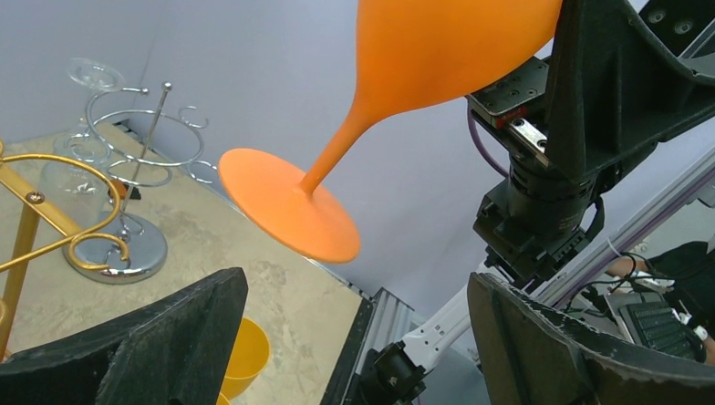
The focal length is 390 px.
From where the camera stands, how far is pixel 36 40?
640 millimetres

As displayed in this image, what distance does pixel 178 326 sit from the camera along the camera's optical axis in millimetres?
98

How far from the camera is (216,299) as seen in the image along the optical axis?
0.121 meters

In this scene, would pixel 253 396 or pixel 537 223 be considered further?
pixel 253 396

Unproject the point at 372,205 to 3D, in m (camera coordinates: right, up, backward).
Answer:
(0.034, -0.007, -0.876)

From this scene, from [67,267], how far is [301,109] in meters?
0.492

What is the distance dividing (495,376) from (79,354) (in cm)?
9.7

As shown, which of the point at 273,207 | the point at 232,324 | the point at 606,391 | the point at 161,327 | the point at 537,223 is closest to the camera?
the point at 606,391

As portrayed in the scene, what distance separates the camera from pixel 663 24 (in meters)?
0.232

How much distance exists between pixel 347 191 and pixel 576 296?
1.696 ft

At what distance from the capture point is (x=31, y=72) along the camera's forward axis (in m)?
0.666

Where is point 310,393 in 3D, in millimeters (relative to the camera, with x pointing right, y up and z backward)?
(-78, -318, -651)

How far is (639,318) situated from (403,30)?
2.673 feet

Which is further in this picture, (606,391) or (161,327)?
(161,327)

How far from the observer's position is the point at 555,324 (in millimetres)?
84

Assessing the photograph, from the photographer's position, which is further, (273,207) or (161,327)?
(273,207)

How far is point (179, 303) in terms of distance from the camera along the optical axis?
99 mm

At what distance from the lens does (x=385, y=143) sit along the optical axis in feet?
2.667

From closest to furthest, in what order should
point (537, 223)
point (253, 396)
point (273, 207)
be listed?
point (273, 207), point (537, 223), point (253, 396)

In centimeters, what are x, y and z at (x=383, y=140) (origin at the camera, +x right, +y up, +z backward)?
(5.4, 12.7, -81.2)

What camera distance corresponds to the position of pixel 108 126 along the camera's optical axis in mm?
892

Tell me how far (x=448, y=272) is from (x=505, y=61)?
2.614ft

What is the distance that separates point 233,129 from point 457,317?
0.634 meters
